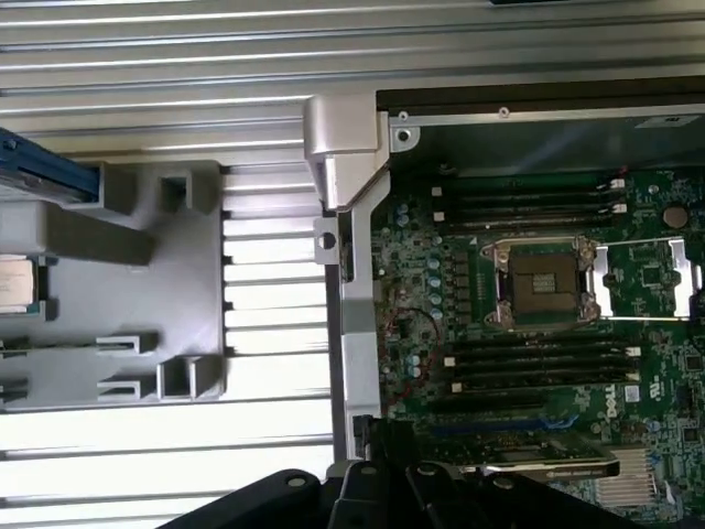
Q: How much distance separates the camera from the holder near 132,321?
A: 14.5 inches.
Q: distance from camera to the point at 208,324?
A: 14.6 inches.
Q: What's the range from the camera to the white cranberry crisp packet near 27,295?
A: I can't find the white cranberry crisp packet in this picture.
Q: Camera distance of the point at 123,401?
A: 14.7 inches.
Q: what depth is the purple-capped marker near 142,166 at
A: This photo doesn't show any purple-capped marker.
